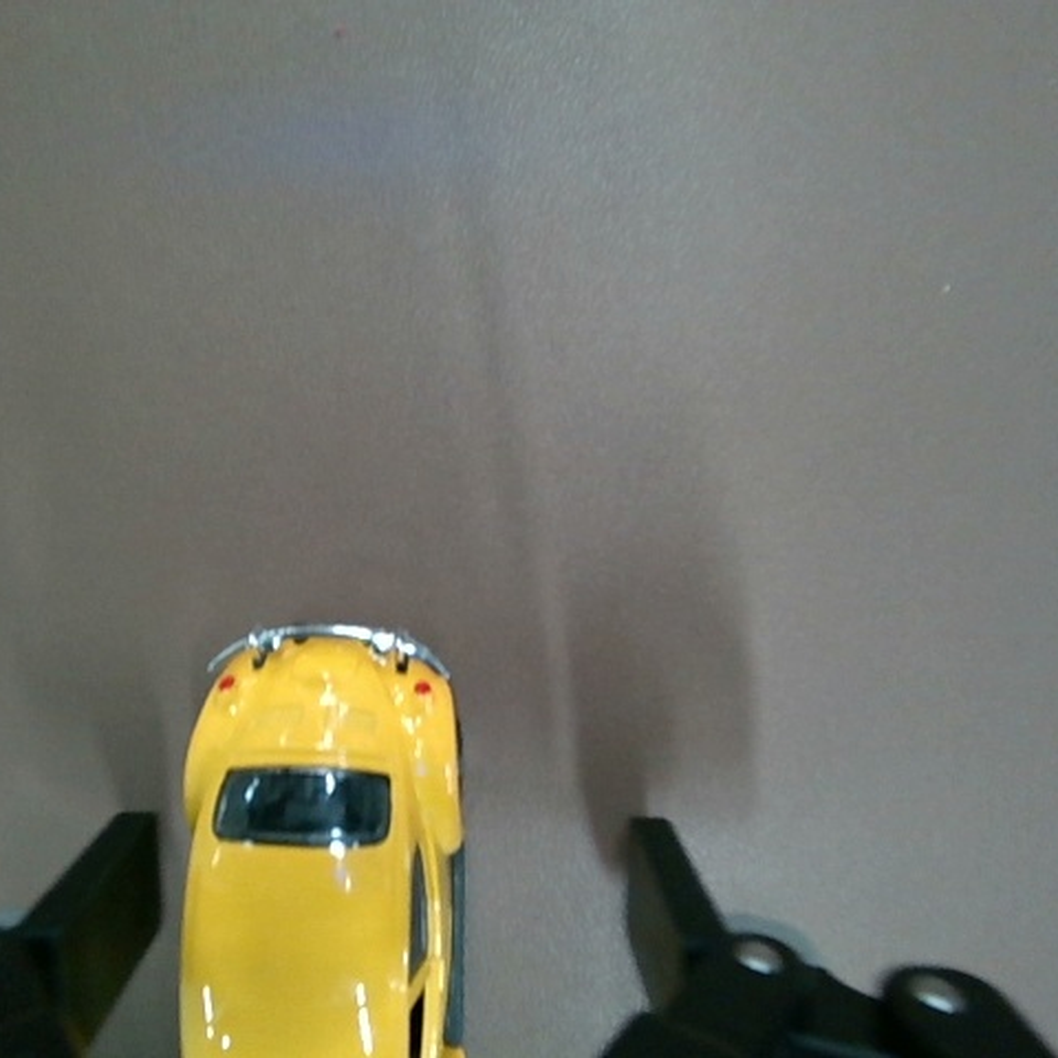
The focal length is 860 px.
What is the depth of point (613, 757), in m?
0.154
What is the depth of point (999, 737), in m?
0.151
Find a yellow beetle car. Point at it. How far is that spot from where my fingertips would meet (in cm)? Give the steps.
Where the fingertips would meet: pixel (401, 843), depth ~ 16.4 cm
Yellow beetle car: pixel (322, 776), depth ~ 12.2 cm
Forward = object depth - fingertip depth = 12.2 - 16.4 = -4.2 cm
Right of the fingertips ~ -0.9 cm
Down from the fingertips ~ -2.5 cm
Distance = sqrt(forward**2 + right**2 + down**2) = sqrt((-4.2)**2 + (-0.9)**2 + (-2.5)**2) = 5.0 cm
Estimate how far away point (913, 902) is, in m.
0.154
